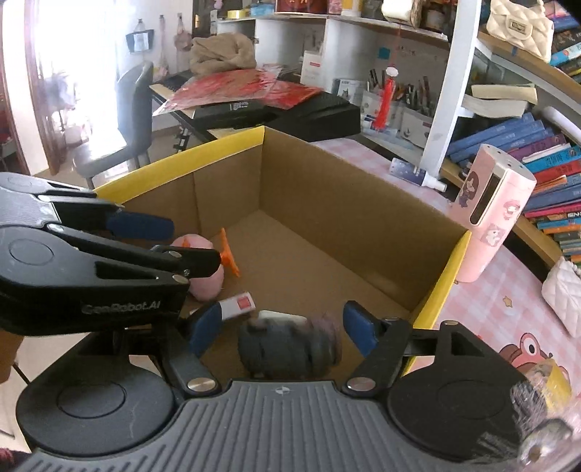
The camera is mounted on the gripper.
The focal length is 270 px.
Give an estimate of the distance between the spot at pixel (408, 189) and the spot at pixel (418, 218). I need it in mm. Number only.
270
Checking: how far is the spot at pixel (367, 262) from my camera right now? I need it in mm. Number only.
272
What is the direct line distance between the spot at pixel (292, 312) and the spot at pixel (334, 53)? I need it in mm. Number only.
735
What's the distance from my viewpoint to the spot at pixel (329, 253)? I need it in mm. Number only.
303
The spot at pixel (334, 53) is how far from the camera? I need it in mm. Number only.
636
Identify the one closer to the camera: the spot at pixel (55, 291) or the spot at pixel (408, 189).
spot at pixel (55, 291)
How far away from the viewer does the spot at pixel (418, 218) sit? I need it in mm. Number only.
209
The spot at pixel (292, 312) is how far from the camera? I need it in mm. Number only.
254
